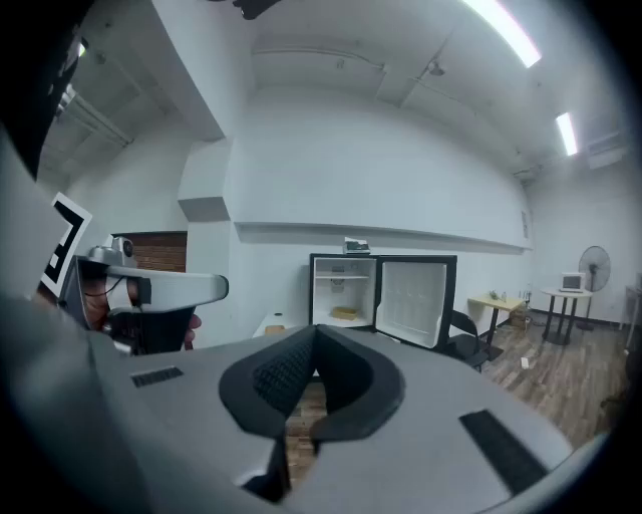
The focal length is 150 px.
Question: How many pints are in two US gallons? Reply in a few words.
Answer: 16 pints

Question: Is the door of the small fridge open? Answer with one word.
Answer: Yes

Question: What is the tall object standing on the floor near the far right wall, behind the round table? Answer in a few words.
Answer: A standing fan

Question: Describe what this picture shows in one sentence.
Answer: A wide-angle view past a gripper's dark fingers shows a white-walled room with a small open fridge, tables, a black chair and a fan on a wood-look floor, with another handheld device at the left.

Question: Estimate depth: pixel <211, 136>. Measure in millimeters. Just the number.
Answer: 843

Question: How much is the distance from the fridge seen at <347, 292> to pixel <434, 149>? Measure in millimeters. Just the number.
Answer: 1896

